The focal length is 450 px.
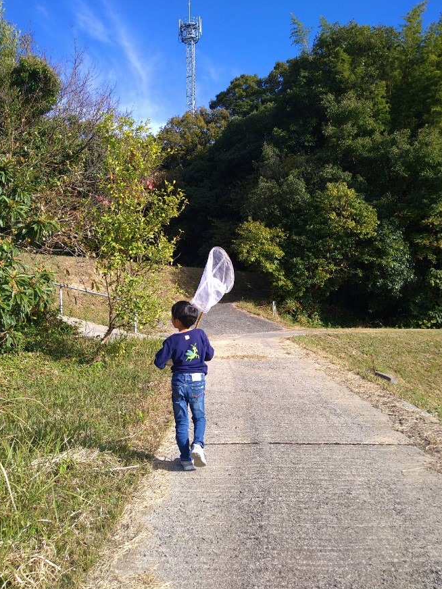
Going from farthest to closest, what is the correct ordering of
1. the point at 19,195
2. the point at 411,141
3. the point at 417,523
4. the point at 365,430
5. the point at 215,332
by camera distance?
1. the point at 411,141
2. the point at 215,332
3. the point at 19,195
4. the point at 365,430
5. the point at 417,523

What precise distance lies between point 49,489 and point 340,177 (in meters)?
21.3

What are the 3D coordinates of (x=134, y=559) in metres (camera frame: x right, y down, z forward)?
(-0.50, 1.53, 2.59)

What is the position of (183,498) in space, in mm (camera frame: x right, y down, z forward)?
(-284, 1541, 3384)

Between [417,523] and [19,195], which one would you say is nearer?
[417,523]

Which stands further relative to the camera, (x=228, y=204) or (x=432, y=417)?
(x=228, y=204)

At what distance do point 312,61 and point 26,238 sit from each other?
22969 mm

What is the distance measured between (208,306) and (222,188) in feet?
86.1

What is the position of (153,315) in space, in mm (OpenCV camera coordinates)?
(-1131, 358, 7500)

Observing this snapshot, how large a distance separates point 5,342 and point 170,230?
25.3 metres

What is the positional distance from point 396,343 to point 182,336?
1232 centimetres

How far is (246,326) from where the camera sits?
17.7 metres

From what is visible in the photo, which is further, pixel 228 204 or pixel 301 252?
pixel 228 204

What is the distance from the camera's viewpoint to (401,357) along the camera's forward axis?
13301mm

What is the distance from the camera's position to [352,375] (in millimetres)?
8056

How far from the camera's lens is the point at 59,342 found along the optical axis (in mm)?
9352

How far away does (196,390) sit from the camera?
3.82 metres

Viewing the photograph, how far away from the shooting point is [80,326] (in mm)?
11256

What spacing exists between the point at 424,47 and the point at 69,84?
59.9ft

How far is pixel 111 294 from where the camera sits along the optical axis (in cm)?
782

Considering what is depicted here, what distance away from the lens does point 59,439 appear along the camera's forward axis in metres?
3.75

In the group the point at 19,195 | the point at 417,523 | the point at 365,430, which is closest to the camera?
the point at 417,523

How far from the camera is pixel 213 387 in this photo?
23.2 feet
